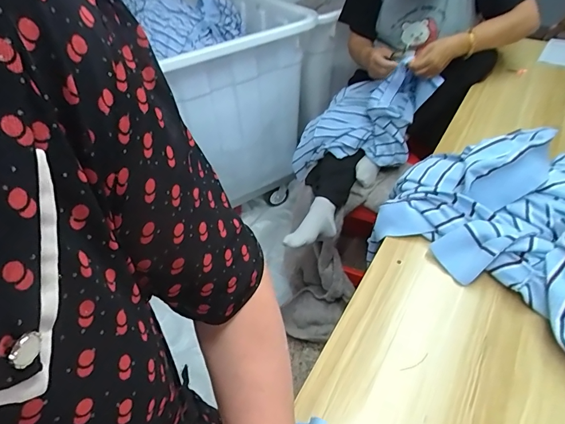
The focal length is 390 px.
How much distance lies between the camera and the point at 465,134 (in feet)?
3.37

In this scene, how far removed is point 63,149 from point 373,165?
1.05m

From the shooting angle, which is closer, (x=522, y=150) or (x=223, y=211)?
(x=223, y=211)

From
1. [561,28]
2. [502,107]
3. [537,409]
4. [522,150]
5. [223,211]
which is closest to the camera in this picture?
[223,211]

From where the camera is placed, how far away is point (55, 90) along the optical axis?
6.01 inches

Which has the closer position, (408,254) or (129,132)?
(129,132)

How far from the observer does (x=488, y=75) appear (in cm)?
99.3

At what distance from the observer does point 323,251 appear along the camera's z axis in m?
1.24

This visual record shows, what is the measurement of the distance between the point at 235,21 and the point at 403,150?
38.33 inches

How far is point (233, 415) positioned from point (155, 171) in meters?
0.19

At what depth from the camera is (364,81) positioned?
1.21 metres

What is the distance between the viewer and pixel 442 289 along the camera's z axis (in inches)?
24.08

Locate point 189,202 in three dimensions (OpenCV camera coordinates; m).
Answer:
(-0.055, -0.006, 0.232)

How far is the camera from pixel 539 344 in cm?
53.3

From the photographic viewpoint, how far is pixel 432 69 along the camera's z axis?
1.01 m

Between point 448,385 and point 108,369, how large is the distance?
465 millimetres

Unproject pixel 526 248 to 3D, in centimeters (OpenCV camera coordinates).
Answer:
(35.7, 5.4, 57.4)

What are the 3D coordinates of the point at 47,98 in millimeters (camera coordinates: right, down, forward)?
(-90, -43, 151)

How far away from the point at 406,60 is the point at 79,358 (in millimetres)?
1037

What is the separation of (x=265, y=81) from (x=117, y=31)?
117.5cm

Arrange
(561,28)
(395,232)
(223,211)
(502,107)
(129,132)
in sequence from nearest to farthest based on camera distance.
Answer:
(129,132)
(223,211)
(395,232)
(502,107)
(561,28)

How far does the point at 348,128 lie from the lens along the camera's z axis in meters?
1.16

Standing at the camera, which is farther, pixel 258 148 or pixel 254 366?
pixel 258 148
